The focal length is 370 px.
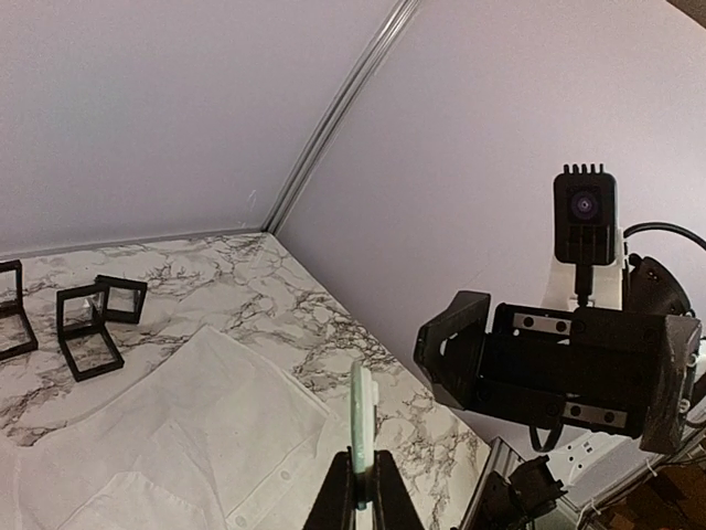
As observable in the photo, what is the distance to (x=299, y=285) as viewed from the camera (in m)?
0.775

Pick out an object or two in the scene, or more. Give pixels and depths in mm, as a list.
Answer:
- brooch (362,411): 85 mm

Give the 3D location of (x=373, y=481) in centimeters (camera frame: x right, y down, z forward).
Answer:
(0.3, 4.9, 7.9)

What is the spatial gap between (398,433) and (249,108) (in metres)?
0.627

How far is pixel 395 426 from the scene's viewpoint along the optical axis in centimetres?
59.0

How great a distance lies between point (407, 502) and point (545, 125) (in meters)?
0.698

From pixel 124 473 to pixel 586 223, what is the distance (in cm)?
42.5

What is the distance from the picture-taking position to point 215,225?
762mm

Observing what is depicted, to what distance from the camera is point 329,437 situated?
49.5cm

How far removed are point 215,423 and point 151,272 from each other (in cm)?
28.7

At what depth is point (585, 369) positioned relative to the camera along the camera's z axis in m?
0.170

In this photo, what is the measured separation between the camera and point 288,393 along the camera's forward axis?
522 millimetres

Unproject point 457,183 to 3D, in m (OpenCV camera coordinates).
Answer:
(0.188, -0.172, 0.692)

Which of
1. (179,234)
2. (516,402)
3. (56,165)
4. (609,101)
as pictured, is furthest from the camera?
(179,234)

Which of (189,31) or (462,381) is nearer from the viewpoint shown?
(462,381)

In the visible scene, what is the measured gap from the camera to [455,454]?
607mm

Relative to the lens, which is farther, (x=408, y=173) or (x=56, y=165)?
(x=408, y=173)

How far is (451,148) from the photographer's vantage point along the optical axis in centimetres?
68.7
